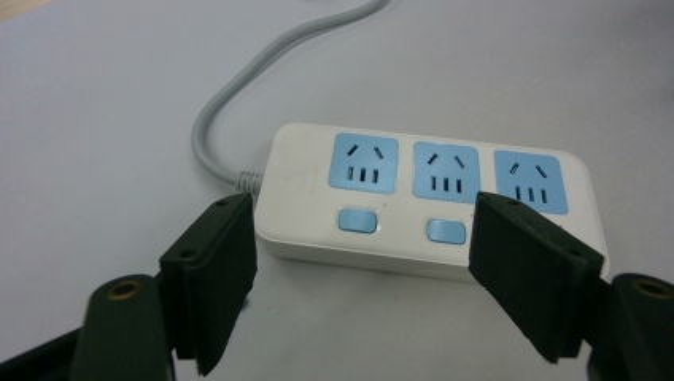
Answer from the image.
1. From where this photo was taken, how far away is the surface at (504,29)? (Unit: inches)
10.7
2. Can you tell how far the surface at (169,137) is from the camera? (Unit: inches)
8.8
3. Please tell me the depth of the surface at (229,350) as seen from the camera. (Unit: inches)
6.5
4. I want to know how far the surface at (182,297) is from the surface at (534,307). (Unit: inches)
3.0
5. Compare the surface at (207,264) with the surface at (75,269): which one is closer to the camera?
surface at (207,264)
6. Compute the depth of the surface at (534,307) in camera coordinates. (Unit: inches)
3.0
7. How far away from the viewer does the surface at (182,297) sit? (Unit: inches)
2.7
